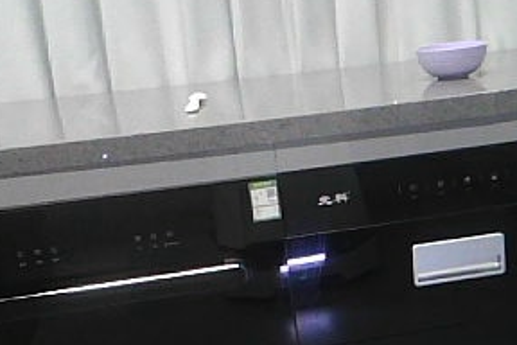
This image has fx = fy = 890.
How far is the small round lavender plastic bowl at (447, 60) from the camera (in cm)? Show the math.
Real size ≈ 11.1 cm
Edges: (421, 63), (484, 56)
Size in pixels = √((484 − 421)² + (63 − 56)²) = 63 px
Depth = focal length × real size ÷ size in pixels = 890 × 11.1 ÷ 63 = 156.8 cm
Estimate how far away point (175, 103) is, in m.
1.64
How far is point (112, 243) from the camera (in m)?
1.39
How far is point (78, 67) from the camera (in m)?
1.90
